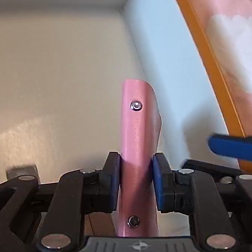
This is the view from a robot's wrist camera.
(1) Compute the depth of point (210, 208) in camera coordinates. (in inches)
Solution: The distance from the camera to point (210, 208) is 3.1 in.
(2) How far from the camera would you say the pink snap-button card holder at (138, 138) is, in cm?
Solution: The camera is separated from the pink snap-button card holder at (138, 138) by 14.9 cm.
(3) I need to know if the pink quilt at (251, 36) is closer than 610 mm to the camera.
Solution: yes
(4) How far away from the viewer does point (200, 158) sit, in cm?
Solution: Point (200, 158) sits 29.3 cm from the camera.
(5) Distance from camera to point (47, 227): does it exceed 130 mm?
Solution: no
